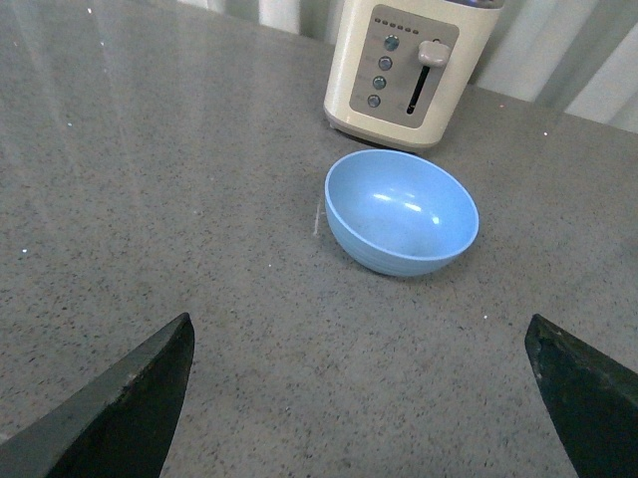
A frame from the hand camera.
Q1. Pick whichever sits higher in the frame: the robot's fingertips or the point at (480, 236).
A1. The point at (480, 236) is higher in the frame.

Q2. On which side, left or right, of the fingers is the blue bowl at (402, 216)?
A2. The answer is right.

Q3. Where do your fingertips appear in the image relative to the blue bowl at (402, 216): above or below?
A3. The fingertips appear below the blue bowl at (402, 216) in the image.

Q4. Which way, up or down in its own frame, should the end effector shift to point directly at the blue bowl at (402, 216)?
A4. The gripper should go down.

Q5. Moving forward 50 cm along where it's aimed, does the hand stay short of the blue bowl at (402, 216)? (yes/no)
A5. No.

